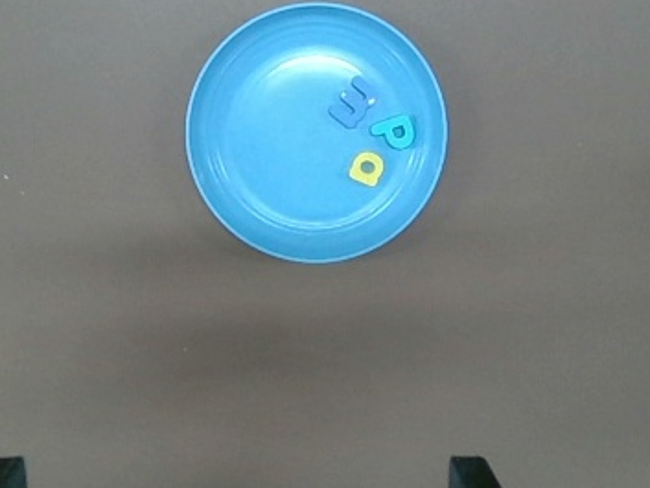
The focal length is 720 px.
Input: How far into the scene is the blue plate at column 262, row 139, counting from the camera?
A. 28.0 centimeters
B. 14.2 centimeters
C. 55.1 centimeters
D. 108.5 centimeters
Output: C
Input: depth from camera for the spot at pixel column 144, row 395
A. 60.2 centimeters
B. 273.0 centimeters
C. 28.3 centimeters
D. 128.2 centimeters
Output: A
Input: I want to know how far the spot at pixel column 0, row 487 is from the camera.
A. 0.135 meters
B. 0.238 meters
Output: A
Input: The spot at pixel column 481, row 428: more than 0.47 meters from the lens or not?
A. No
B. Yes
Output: B
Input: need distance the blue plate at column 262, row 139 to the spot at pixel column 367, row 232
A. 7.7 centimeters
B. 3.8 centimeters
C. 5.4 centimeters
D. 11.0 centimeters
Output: D
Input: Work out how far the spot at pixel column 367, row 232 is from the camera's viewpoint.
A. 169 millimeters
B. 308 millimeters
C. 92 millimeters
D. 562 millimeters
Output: D
